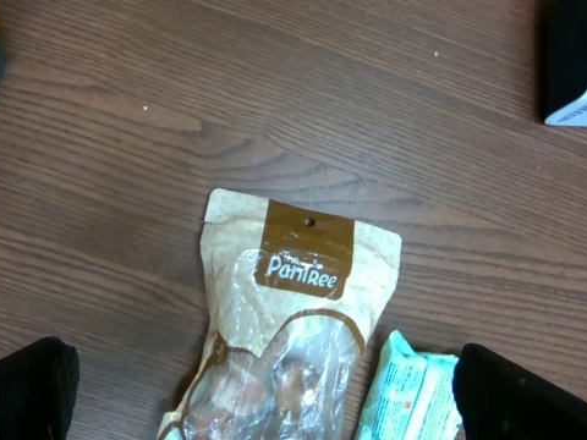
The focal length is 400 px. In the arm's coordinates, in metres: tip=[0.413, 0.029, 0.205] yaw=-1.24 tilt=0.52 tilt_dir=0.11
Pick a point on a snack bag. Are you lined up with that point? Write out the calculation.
Snack bag: at (305, 281)
Spot straight below the gripper: (228, 282)
Offset right in the picture ≈ 0.054 m
Offset up in the picture ≈ 0.000 m
Picture right, in the arm's axes = (cos(yaw), sin(yaw)) = (cos(-1.24), sin(-1.24)) = (0.325, -0.946)
Picture up, in the arm's axes = (-sin(yaw), cos(yaw)) = (0.946, 0.325)
Move = offset right * picture right + offset up * picture up = 0.054 * (0.325, -0.946) + 0.000 * (0.946, 0.325) = (0.018, -0.051) m
Goal = tip + move = (0.413, 0.029) + (0.018, -0.051) = (0.431, -0.022) m
Length of the move = sqrt(0.018^2 + (-0.051)^2) = 0.054 m
Lined up (within 0.02 m)? 0.054 >= 0.02, so no
